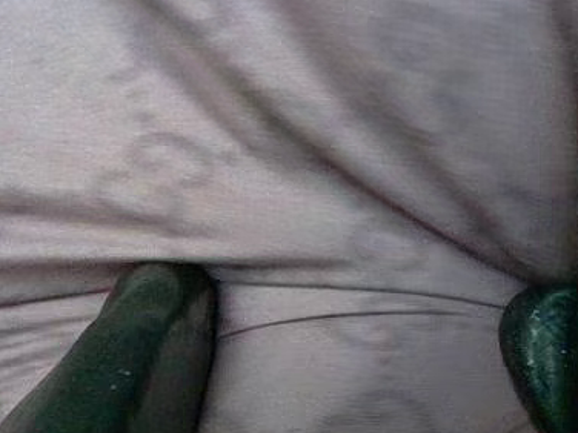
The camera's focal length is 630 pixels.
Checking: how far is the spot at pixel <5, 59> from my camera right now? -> 90 mm.
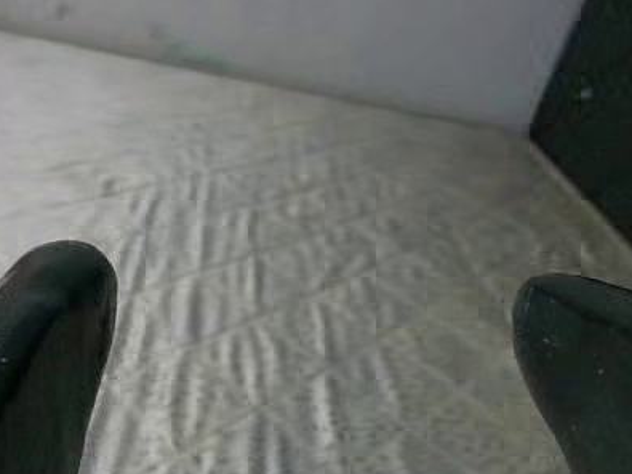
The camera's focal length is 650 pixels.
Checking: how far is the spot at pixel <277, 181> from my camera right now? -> 1008 mm.
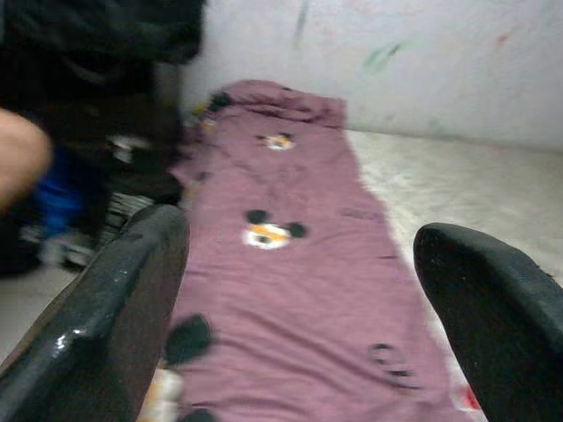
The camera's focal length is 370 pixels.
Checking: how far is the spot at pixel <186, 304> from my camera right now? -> 580 mm.
